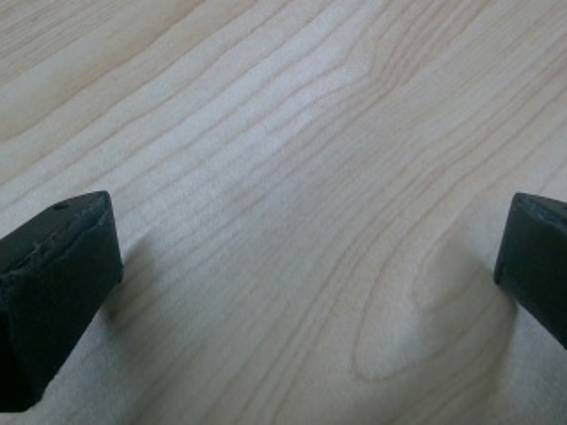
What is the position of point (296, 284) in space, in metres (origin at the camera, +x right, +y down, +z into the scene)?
(0.003, 0.018, 0.096)

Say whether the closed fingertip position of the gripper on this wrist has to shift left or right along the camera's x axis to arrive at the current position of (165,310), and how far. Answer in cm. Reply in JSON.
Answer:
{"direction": "left", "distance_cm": 3.7}

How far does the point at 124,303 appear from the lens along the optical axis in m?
0.092

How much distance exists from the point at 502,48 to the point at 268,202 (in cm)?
9.5

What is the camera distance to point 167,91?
0.383ft

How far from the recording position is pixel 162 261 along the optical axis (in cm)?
9.7

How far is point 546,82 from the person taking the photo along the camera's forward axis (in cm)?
12.2

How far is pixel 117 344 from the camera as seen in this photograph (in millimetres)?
89

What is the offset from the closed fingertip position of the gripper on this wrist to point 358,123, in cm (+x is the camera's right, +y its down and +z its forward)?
(1.4, -2.9, 0.3)

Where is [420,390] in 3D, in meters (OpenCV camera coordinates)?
(0.031, 0.041, 0.087)

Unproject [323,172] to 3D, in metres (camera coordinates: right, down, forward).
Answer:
(0.011, -0.011, 0.108)

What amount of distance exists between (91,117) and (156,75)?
24 mm

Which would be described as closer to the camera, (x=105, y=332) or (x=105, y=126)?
(x=105, y=332)

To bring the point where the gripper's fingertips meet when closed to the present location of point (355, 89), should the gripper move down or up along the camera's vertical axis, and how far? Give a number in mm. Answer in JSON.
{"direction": "up", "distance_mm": 40}

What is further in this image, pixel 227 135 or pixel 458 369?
pixel 227 135

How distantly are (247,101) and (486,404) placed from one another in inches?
3.94

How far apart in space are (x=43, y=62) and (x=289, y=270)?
0.102m

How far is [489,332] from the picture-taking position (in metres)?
0.093

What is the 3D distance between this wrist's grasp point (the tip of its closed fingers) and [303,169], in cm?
1.5

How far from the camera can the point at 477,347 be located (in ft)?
0.299

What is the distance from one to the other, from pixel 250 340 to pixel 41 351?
0.044m

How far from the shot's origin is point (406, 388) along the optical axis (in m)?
0.087

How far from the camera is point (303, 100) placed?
0.117m

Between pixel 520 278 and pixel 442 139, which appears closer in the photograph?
pixel 520 278
